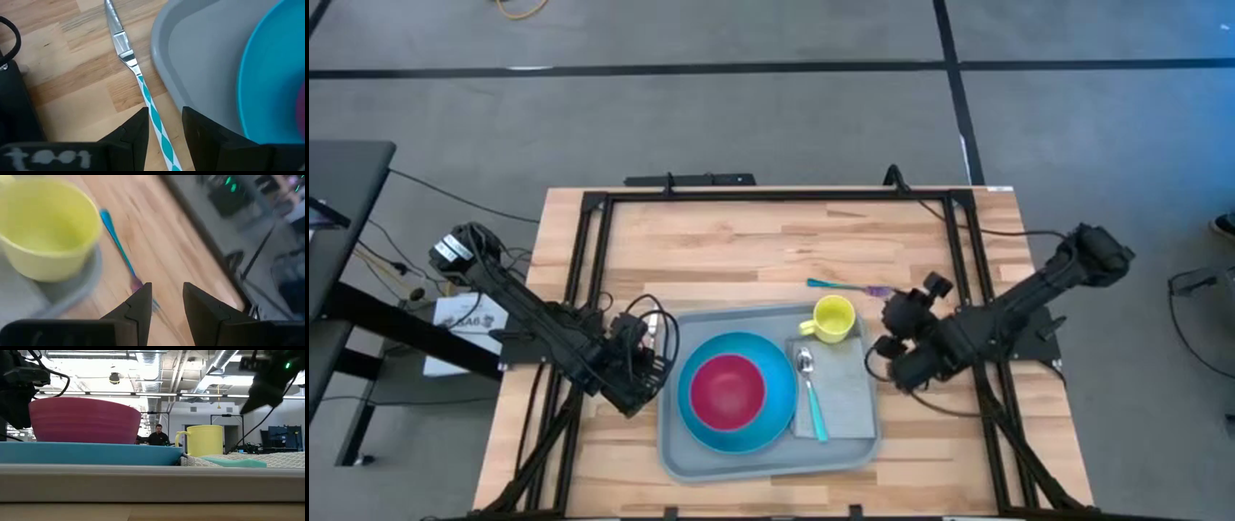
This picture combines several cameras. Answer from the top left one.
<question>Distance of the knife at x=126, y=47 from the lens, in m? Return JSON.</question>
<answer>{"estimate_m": 0.188}</answer>
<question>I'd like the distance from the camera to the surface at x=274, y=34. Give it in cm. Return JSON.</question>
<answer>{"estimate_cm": 17.6}</answer>
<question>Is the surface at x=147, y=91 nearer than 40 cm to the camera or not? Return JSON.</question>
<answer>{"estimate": true}</answer>
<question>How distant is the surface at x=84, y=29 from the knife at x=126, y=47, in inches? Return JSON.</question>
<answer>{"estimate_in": 2.3}</answer>
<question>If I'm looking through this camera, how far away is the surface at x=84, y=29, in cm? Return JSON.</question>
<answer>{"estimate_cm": 19.0}</answer>
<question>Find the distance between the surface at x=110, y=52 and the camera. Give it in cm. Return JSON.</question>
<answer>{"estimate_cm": 18.9}</answer>
